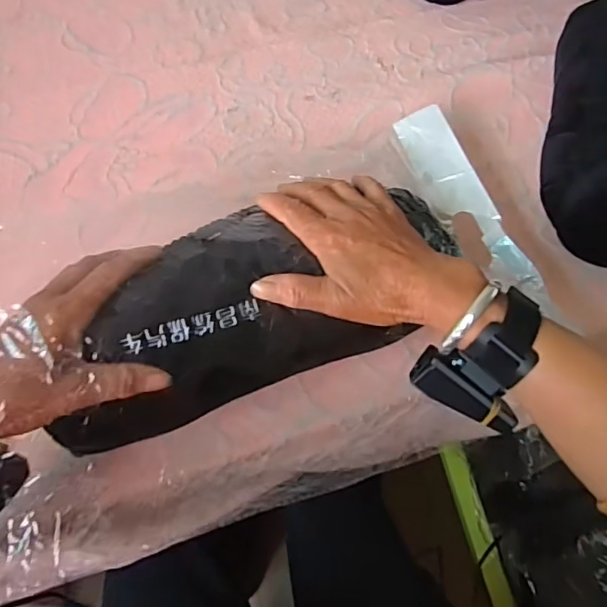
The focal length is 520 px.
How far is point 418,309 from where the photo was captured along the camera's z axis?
0.337 m

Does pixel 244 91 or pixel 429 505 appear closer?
pixel 244 91

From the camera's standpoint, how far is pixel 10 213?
509mm

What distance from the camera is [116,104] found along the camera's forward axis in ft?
1.920

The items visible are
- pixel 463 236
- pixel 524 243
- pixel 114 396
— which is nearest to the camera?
pixel 114 396

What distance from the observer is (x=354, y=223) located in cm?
35.8

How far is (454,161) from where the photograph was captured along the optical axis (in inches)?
18.68

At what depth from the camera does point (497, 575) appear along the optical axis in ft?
2.047

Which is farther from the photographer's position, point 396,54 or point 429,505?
point 429,505

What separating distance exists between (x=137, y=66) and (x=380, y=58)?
1.007ft

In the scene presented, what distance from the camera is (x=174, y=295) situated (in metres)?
0.338

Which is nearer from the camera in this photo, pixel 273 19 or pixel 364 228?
pixel 364 228

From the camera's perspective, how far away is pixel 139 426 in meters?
0.372

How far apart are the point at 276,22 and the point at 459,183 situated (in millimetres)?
370

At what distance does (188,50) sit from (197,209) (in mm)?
262

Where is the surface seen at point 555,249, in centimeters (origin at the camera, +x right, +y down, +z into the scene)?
(23.9, -5.4, 48.3)

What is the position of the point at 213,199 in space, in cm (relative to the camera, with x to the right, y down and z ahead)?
(-9.0, -10.8, 51.4)

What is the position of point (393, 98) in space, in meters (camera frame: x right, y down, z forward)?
(0.108, -0.248, 0.588)

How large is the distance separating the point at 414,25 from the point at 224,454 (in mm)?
576

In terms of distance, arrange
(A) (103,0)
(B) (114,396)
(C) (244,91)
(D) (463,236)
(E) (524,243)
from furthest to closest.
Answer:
1. (A) (103,0)
2. (C) (244,91)
3. (E) (524,243)
4. (D) (463,236)
5. (B) (114,396)

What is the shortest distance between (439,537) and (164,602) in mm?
326

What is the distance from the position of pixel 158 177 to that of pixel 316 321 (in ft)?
0.906

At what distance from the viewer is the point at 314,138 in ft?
1.836
